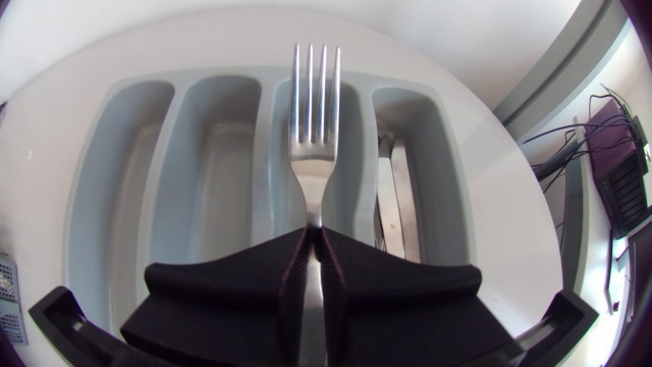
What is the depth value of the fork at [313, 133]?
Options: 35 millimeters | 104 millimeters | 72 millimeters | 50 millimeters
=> 104 millimeters
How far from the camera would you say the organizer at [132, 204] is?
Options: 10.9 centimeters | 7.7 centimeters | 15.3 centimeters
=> 15.3 centimeters
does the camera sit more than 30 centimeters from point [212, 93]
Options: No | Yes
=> No
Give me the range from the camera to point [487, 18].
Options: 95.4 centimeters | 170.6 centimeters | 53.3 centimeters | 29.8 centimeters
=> 29.8 centimeters
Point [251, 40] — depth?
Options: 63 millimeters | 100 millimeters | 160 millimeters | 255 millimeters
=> 255 millimeters
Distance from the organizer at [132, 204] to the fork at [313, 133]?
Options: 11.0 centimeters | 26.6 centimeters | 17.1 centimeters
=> 17.1 centimeters
